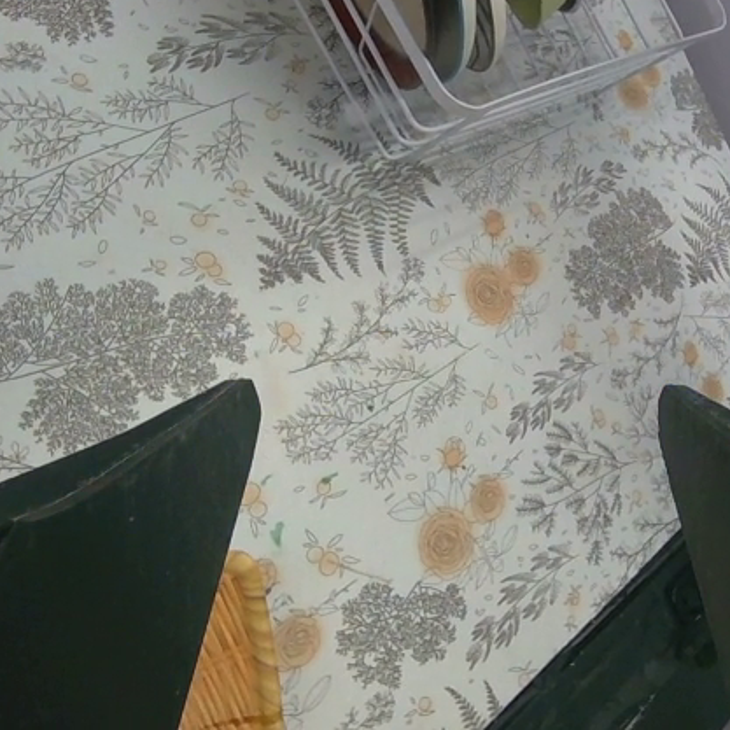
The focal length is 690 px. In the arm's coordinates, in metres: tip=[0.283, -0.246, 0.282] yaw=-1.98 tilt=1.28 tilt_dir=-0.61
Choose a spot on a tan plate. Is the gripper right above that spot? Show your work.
Tan plate: pixel (237, 685)
Going straight down, the gripper lands at: (177, 489)
Gap right in the picture ≈ 0.034 m
Gap up in the picture ≈ -0.090 m
Picture right, in the arm's axes = (cos(yaw), sin(yaw)) = (cos(-1.98), sin(-1.98)) = (-0.398, -0.917)
Picture up, in the arm's axes = (-sin(yaw), cos(yaw)) = (0.917, -0.398)
Move = gap right × picture right + gap up × picture up = 0.034 × (-0.398, -0.917) + (-0.090) × (0.917, -0.398) = (-0.096, 0.005) m
Goal = tip + move = (0.283, -0.246) + (-0.096, 0.005) = (0.187, -0.241) m
Length of the move = √((-0.096)² + 0.005²) = 0.096 m
Lined up (within 0.02 m)? 0.096 ≥ 0.02, so no
